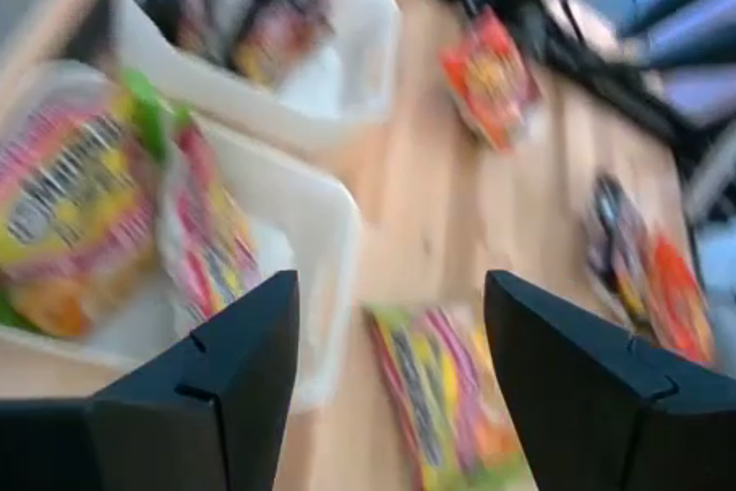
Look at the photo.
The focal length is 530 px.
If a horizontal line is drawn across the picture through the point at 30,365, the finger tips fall above it.
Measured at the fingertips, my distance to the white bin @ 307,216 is 26.1 centimetres.
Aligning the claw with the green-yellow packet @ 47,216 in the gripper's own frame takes 14.4 centimetres left and 3.0 centimetres down.
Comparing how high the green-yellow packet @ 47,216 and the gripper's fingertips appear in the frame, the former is higher.
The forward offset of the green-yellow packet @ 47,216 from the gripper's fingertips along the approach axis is 12.2 centimetres.
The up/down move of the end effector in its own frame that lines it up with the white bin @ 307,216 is 7.8 centimetres down.
